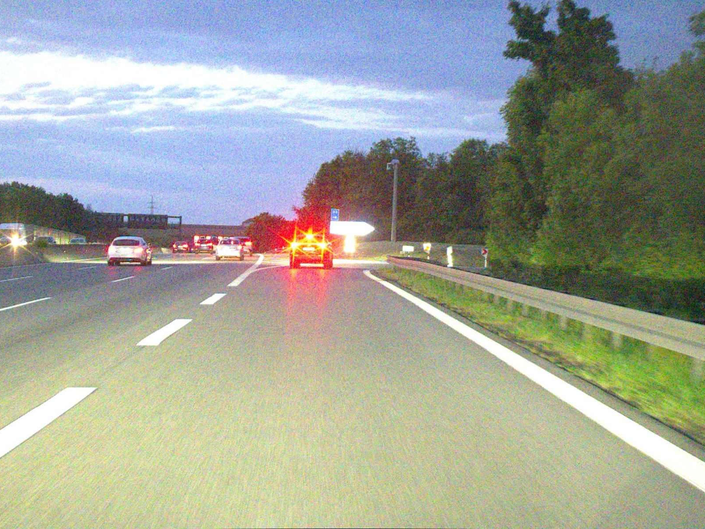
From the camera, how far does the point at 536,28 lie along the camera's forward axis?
43.6 metres

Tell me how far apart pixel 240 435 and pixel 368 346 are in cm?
895

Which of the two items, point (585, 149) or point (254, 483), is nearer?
point (254, 483)

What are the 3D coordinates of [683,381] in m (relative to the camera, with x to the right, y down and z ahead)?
(3.21, 1.12, 14.67)

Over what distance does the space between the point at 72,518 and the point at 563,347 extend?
13352mm

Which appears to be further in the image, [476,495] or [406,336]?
[406,336]

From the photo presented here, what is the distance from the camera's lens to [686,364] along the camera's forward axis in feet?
49.7

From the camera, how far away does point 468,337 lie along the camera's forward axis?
22112 mm

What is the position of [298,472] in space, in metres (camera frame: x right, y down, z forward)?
(-0.35, 1.33, 9.70)

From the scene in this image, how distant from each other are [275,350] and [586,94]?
21.7 m

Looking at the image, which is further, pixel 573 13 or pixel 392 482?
pixel 573 13

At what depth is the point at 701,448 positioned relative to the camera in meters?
10.6

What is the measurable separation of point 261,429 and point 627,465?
3112 millimetres

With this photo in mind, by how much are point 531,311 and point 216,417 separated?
16077mm

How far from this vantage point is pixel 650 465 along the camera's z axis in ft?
32.3

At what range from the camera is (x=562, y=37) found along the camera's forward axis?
4436cm

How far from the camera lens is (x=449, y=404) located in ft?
44.4

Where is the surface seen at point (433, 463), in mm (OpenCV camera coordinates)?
(536, 1306, 9993)

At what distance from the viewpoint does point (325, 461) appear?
398 inches

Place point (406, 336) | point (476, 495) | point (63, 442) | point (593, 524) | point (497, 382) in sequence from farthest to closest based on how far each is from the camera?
point (406, 336)
point (497, 382)
point (63, 442)
point (476, 495)
point (593, 524)

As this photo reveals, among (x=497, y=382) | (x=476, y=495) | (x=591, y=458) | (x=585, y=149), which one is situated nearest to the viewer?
(x=476, y=495)

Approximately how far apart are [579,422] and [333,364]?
580 cm

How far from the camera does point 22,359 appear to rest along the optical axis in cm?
1778
